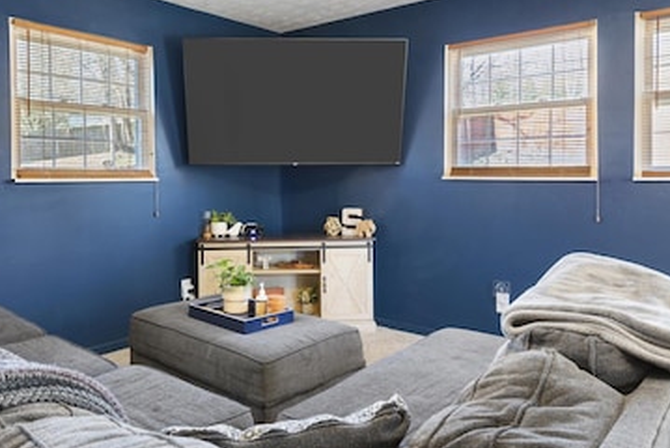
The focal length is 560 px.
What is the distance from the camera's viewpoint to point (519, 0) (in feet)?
11.9

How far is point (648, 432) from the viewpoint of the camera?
94 centimetres

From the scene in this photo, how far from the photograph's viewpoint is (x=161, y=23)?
3866 millimetres

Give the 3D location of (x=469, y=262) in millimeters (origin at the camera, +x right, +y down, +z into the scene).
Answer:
(919, 254, 3951)

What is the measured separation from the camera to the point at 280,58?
3.97m

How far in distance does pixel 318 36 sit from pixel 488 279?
2457 mm

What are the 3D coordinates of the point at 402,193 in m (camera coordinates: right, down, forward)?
(0.50, -0.24, 4.27)

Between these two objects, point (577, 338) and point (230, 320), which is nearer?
point (577, 338)

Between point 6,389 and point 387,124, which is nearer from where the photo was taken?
point 6,389

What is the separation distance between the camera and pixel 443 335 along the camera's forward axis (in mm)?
2486

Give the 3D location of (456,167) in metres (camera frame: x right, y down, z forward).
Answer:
(0.86, -0.42, 4.04)

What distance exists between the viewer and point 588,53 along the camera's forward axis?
345cm

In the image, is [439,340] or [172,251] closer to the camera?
[439,340]

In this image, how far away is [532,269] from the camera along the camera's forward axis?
3699 millimetres

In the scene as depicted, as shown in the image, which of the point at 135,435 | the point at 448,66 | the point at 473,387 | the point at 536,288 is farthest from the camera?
the point at 448,66

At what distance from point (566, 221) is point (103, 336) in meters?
3.07

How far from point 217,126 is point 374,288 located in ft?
5.70

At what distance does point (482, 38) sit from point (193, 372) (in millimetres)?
2855

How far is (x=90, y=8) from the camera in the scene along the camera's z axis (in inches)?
135

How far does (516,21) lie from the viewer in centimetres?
364

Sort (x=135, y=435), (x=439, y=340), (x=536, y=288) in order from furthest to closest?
(x=439, y=340), (x=536, y=288), (x=135, y=435)

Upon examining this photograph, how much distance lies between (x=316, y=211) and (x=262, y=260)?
0.85m

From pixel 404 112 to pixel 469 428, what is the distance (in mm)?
3427
